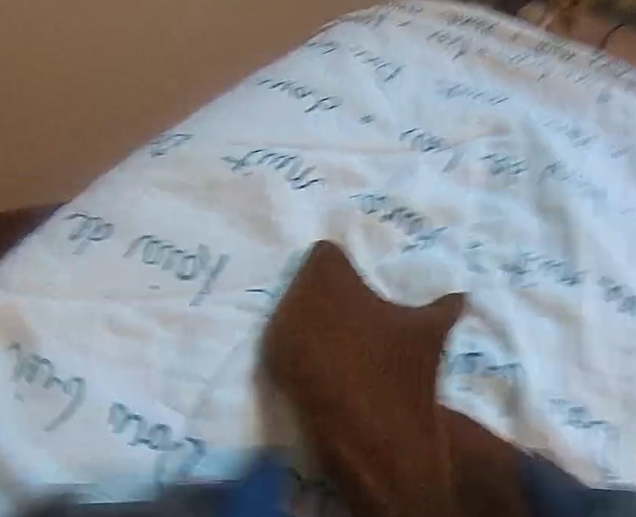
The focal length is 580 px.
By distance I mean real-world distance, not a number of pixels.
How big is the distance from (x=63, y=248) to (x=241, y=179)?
0.08 metres

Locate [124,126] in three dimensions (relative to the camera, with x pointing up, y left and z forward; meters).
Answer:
(0.171, 0.250, 0.693)

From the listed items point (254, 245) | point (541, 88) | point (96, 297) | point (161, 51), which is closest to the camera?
point (96, 297)

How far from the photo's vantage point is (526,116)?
308mm

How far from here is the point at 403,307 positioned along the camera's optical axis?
0.658ft

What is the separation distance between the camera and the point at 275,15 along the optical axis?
648 mm

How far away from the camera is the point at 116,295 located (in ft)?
0.63

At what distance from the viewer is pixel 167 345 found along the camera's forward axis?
0.18 meters

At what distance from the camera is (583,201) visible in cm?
25.6

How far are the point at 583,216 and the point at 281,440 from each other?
6.88 inches

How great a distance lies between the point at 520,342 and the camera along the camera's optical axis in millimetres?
195

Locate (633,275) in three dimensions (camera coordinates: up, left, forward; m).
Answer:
(-0.005, -0.141, 0.229)

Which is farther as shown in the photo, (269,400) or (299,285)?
(299,285)

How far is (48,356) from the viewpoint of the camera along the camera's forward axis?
0.551 feet

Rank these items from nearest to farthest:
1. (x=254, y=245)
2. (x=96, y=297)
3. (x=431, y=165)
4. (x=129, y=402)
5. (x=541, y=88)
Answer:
(x=129, y=402) → (x=96, y=297) → (x=254, y=245) → (x=431, y=165) → (x=541, y=88)

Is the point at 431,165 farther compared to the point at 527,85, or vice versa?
the point at 527,85

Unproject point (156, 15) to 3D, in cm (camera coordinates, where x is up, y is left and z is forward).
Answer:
(28.0, 19.1, 59.8)

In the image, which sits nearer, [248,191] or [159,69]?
[248,191]

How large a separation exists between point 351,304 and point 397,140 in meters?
0.12

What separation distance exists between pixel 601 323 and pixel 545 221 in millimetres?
58

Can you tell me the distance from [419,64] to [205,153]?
165 millimetres

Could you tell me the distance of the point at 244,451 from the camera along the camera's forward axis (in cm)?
15.8

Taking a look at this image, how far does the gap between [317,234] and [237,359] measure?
0.217 feet
